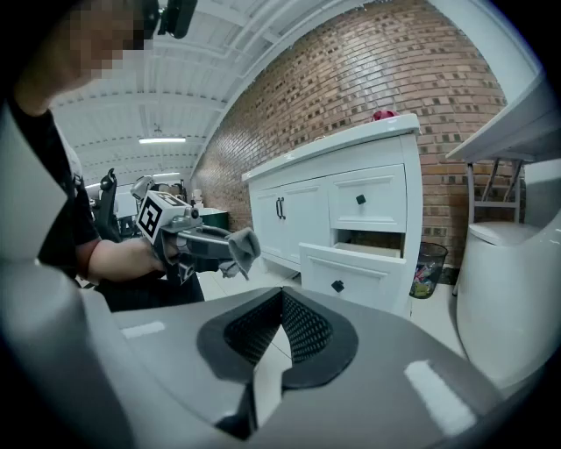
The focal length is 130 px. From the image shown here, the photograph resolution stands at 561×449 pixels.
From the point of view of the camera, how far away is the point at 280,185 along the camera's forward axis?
0.75 metres

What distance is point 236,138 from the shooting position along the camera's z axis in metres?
2.02

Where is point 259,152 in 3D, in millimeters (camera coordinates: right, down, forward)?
(-301, -945, 1600)

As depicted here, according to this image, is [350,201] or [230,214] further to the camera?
[230,214]

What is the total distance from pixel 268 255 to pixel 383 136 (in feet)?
3.06

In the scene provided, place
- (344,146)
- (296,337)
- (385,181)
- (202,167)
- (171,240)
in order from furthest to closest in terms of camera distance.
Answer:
1. (202,167)
2. (344,146)
3. (385,181)
4. (171,240)
5. (296,337)

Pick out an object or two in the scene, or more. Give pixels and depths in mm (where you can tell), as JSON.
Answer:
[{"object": "waste bin", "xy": [427, 268]}, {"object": "cloth", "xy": [244, 245], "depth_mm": 181}, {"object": "drawer", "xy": [351, 268], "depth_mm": 304}]

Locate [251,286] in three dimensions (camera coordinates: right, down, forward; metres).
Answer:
(-0.244, 0.480, 0.950)

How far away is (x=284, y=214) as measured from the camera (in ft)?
2.51

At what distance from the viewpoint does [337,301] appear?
0.08 m

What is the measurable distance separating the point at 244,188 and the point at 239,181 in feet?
0.66

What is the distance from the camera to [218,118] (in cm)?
251.3

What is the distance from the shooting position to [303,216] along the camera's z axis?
0.66 m

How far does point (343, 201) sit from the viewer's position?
49.8 centimetres

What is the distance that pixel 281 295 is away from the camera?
98 mm

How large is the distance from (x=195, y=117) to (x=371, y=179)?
4313mm

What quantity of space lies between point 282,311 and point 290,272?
1.01 m

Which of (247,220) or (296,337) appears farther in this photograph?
(247,220)
